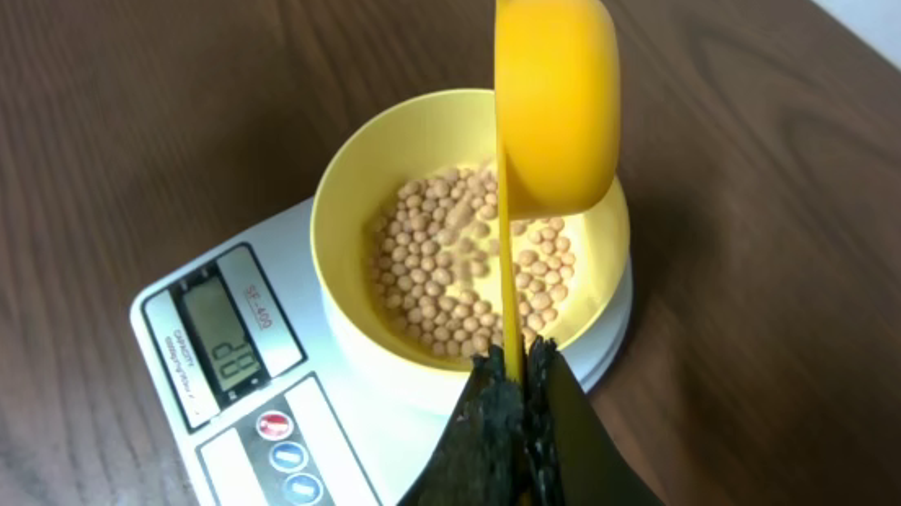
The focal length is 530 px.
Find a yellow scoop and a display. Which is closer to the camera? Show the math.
Yellow scoop: at (559, 98), depth ≈ 12.4 cm
Display: at (232, 358), depth ≈ 23.2 cm
Depths: 12.4 < 23.2
Closer to the camera: yellow scoop
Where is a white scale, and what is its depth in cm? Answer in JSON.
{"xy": [297, 433], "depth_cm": 21.9}
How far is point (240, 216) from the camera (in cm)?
28.3
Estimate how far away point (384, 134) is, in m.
0.222
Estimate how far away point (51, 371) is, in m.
0.241
